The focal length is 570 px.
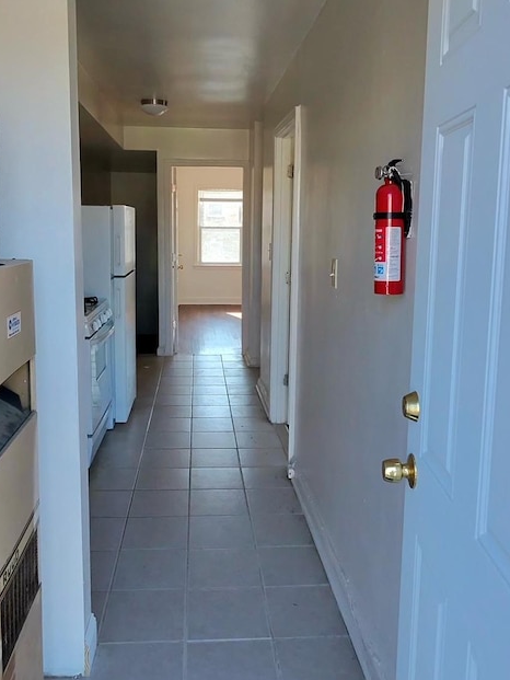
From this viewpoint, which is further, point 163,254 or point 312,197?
point 163,254

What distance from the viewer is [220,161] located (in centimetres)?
582

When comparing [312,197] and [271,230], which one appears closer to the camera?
[312,197]

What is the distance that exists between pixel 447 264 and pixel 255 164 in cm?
452

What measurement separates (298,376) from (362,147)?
5.20 feet

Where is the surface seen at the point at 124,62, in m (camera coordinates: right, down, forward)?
(-0.82, -1.73, 3.44)

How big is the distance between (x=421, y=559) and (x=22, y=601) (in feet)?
3.10

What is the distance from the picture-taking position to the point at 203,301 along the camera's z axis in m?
10.3

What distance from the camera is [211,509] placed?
2.97 m

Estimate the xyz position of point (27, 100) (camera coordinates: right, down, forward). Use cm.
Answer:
(-64, -67, 154)

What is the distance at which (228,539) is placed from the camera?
8.86 ft

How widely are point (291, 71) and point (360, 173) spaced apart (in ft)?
5.82

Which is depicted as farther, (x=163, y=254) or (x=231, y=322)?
(x=231, y=322)

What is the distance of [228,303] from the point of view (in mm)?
10358

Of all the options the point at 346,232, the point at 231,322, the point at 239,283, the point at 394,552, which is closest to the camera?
the point at 394,552

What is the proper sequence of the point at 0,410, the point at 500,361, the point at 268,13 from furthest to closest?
1. the point at 268,13
2. the point at 0,410
3. the point at 500,361

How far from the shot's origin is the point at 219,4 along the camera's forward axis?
2529mm

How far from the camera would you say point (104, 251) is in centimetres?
381

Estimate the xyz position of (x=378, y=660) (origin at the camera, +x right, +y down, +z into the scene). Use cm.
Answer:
(37, 97, 181)

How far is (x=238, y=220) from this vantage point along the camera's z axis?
997cm

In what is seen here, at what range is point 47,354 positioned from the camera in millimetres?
1674

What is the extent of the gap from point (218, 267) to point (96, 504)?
746 centimetres

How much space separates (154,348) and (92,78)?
11.8 feet
